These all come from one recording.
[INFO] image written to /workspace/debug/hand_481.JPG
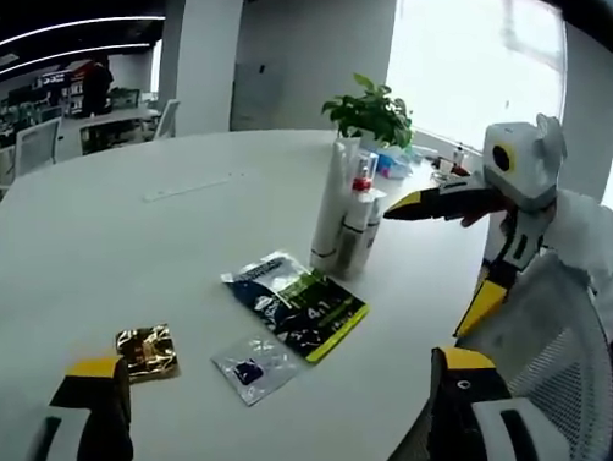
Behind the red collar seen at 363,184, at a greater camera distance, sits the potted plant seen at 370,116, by 60.5 cm.
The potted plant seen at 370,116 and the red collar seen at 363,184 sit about 74.3 cm from each other.
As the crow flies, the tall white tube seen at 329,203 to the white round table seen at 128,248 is 30.6 cm.
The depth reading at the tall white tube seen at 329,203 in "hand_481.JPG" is 31.3 cm.
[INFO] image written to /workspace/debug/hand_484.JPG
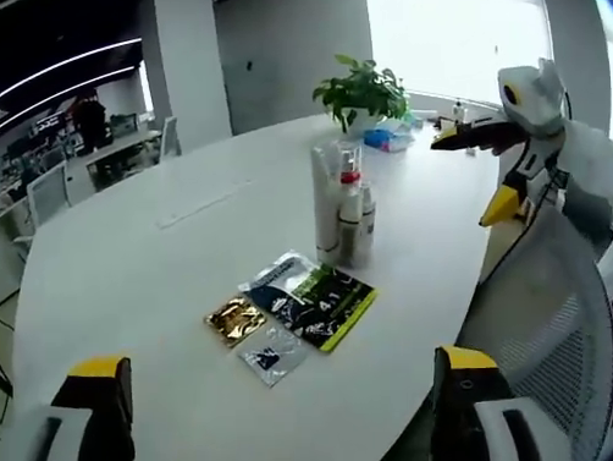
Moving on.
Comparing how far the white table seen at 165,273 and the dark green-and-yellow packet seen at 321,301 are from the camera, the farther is the white table.
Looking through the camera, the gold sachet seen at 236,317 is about 31.9 cm away.
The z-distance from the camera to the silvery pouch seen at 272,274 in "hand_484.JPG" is 38.1 cm.
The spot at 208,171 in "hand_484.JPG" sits 80.6 cm from the camera.
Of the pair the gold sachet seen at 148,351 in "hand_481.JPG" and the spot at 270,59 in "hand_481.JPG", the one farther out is the spot at 270,59 in "hand_481.JPG".
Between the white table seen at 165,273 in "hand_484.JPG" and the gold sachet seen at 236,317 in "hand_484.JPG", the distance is 17.3 cm.
